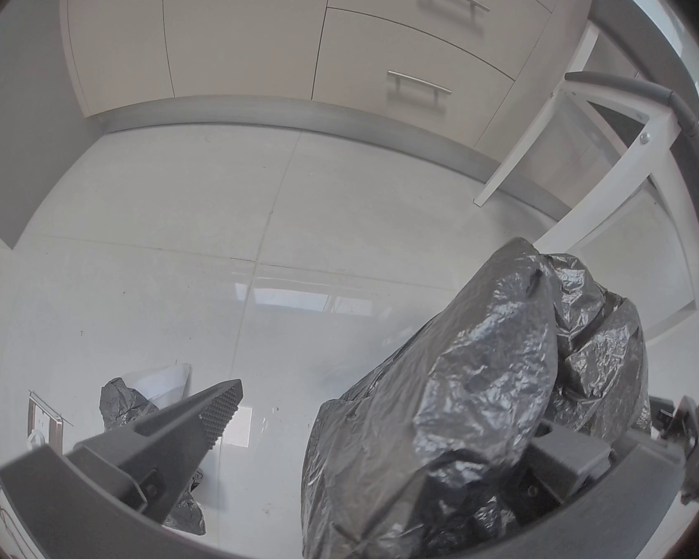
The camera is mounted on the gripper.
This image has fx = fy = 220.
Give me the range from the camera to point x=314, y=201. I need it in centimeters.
40.5 cm
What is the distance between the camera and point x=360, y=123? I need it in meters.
0.510 m
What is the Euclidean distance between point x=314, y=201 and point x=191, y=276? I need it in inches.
10.2 in
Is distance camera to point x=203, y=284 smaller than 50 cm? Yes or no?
yes
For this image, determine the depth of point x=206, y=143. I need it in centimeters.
43.2 cm
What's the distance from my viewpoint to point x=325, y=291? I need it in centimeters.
32.2 cm
